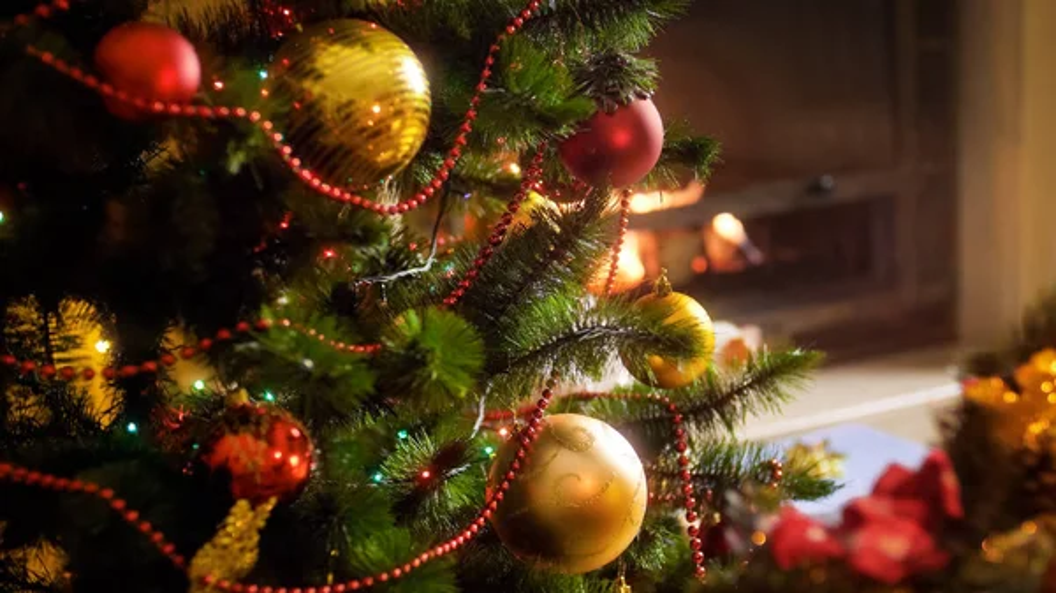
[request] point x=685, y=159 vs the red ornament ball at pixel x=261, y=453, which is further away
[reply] Point x=685, y=159
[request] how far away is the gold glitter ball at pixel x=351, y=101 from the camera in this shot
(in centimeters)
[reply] 98.8 centimeters
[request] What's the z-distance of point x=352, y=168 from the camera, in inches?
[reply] 39.4 inches
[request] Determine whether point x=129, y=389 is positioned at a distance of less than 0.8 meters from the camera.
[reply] No
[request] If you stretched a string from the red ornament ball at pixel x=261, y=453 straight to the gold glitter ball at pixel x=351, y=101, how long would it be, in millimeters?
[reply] 222 millimeters
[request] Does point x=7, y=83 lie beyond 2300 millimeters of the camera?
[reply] No
